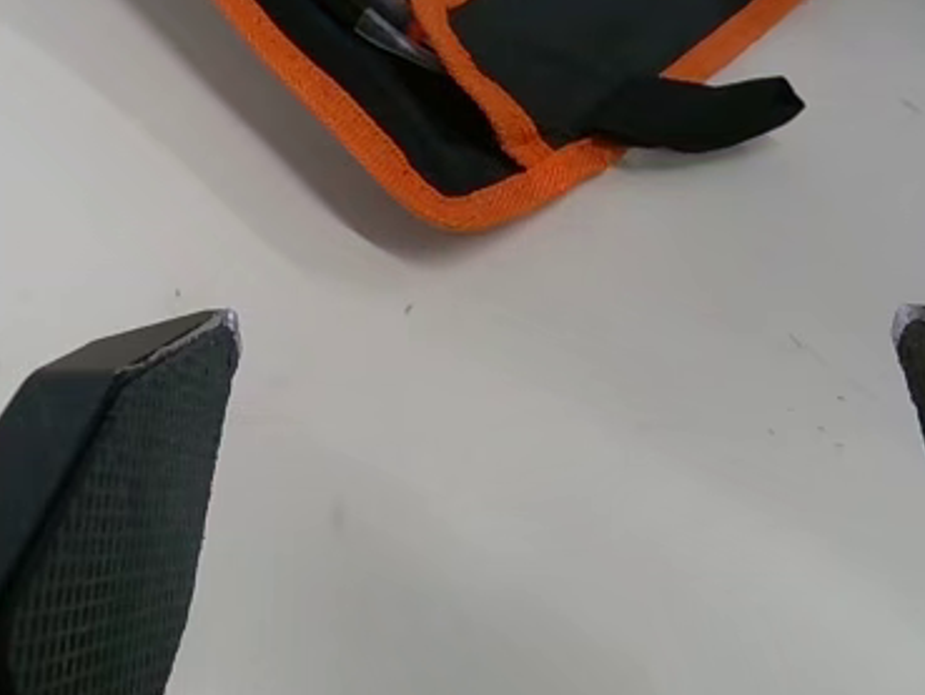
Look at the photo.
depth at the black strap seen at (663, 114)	21.7cm.
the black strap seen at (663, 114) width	1.5cm.
